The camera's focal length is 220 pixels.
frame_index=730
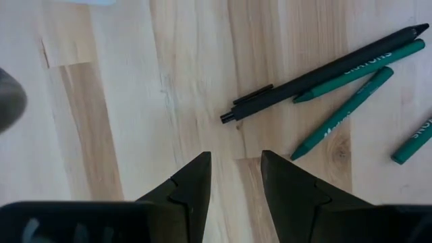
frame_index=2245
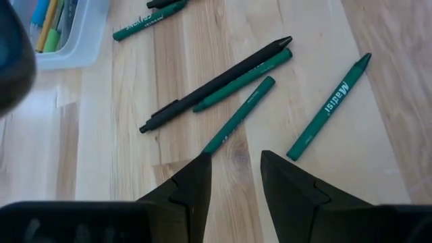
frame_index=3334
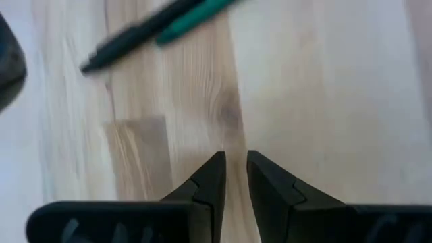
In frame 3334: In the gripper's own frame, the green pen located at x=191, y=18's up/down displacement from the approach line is 2.7 inches up.
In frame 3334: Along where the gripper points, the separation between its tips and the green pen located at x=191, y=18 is 1.4 inches.
